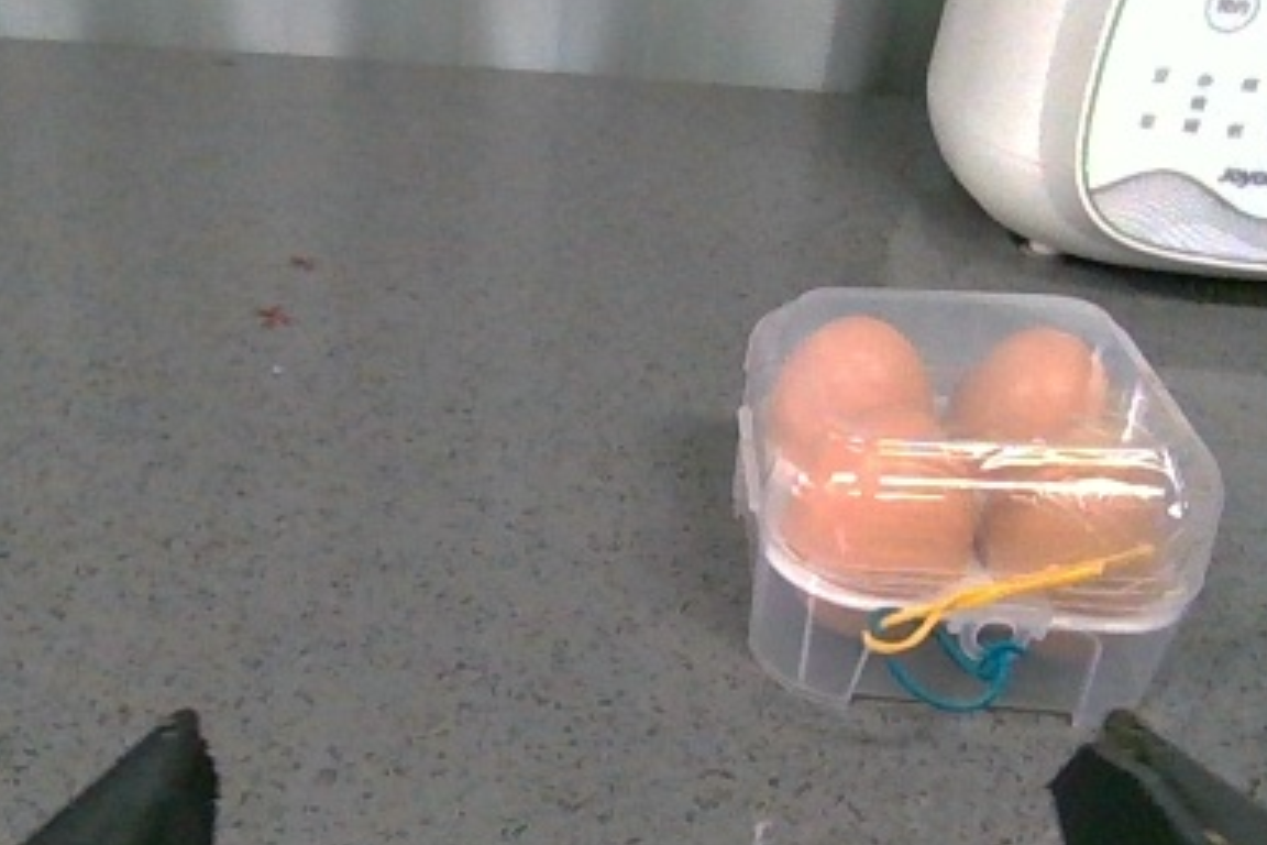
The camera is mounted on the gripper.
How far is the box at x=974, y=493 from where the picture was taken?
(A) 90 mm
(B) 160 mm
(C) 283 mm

(C)

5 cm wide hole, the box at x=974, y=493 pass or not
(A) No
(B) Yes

(A)

